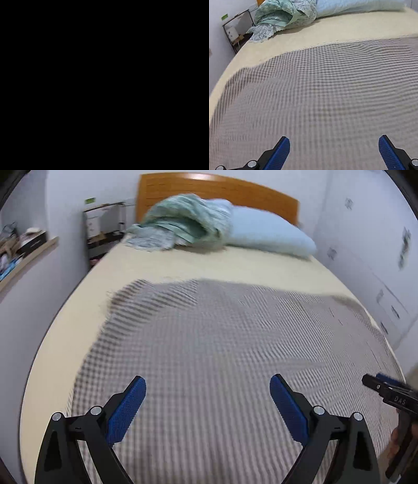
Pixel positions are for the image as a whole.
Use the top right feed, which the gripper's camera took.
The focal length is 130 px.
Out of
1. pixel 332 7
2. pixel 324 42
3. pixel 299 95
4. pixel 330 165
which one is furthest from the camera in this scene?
pixel 332 7

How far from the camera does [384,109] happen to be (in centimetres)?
27.5

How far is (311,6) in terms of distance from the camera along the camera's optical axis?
0.808 meters

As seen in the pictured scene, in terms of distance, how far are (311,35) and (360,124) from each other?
578mm

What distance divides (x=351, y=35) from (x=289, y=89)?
16.06 inches

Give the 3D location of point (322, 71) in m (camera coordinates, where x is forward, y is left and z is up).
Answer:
(0.432, -0.029, 0.046)

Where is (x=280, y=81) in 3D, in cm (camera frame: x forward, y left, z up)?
(45.5, 11.8, 1.5)

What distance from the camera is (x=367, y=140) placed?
0.234 meters

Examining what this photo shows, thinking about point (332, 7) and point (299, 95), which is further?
point (332, 7)

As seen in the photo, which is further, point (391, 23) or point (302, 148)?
point (391, 23)

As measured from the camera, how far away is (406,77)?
12.85 inches

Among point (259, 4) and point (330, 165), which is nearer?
point (330, 165)

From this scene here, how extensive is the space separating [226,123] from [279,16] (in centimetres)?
76.4

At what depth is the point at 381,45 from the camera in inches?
18.90

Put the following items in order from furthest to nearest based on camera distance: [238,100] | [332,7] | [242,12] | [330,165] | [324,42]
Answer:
[242,12], [332,7], [324,42], [238,100], [330,165]

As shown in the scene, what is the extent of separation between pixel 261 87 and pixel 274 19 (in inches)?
24.49

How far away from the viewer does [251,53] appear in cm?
77.7

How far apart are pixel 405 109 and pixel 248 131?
0.441m

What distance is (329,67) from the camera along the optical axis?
440mm

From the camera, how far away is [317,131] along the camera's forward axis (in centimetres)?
28.1

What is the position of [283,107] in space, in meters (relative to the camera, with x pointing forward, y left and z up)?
(0.360, 0.086, -0.063)

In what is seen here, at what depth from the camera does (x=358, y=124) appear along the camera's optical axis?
266mm

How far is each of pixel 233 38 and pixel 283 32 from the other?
39.16 inches
